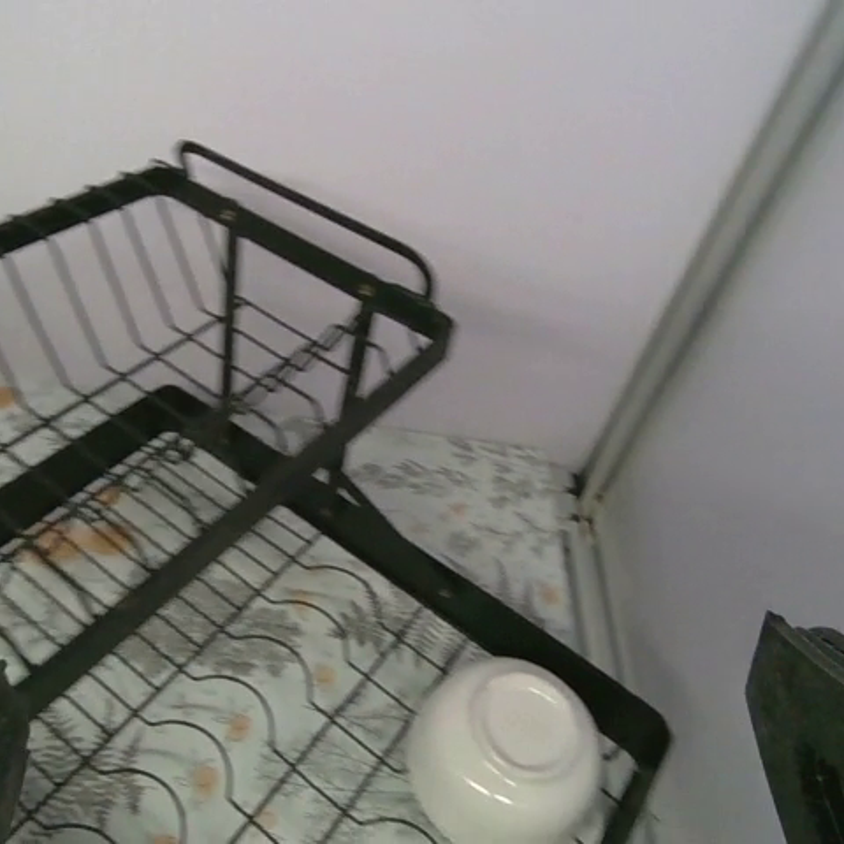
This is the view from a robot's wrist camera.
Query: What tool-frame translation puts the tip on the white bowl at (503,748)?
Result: right 2.5 inches / down 9.8 inches / forward 8.5 inches
